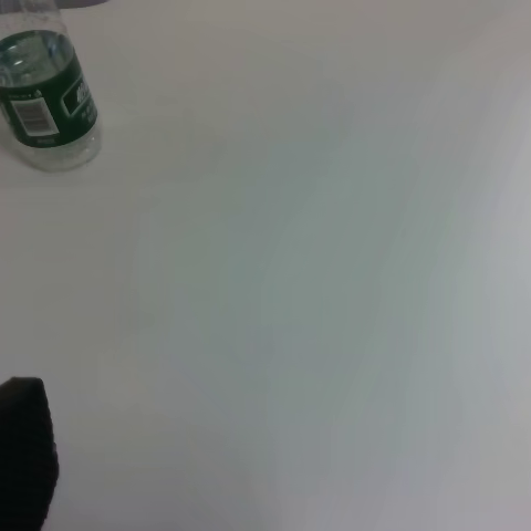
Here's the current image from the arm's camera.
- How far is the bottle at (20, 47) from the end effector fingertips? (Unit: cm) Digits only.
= 35.4
